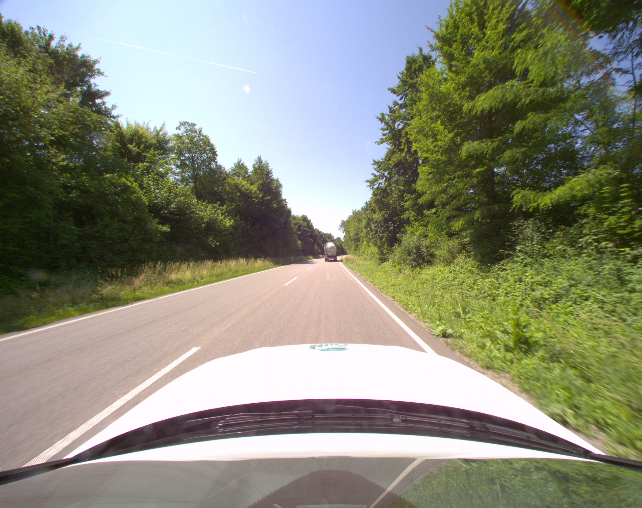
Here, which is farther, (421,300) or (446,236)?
(446,236)

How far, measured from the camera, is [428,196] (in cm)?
1394

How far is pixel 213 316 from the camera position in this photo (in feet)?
19.8

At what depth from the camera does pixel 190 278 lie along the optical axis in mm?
12923

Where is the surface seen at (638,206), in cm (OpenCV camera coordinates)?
(700, -101, 536)

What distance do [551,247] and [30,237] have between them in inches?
717

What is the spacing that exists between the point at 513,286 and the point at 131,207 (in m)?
18.4

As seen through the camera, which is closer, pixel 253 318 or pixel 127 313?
pixel 253 318

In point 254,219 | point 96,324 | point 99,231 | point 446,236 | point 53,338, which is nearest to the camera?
point 53,338

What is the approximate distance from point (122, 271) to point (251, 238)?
930 inches

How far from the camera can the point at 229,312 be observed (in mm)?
6423

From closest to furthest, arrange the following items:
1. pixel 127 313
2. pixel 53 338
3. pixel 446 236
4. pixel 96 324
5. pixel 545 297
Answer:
pixel 53 338, pixel 96 324, pixel 545 297, pixel 127 313, pixel 446 236

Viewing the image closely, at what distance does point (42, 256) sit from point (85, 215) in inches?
135

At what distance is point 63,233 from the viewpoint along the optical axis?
9.51 metres

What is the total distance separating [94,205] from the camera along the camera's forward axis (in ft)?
37.8

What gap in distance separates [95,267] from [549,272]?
17641 millimetres

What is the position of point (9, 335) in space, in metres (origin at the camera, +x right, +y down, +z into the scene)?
(-6.03, 1.55, 4.58)

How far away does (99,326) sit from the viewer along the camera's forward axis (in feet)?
17.1

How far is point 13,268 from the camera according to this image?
8.85 m

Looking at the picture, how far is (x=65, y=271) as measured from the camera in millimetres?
9778

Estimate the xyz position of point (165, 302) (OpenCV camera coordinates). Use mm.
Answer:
(-5130, 1581, 7706)

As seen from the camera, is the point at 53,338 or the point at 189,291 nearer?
the point at 53,338

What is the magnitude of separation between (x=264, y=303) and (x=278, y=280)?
6815 mm
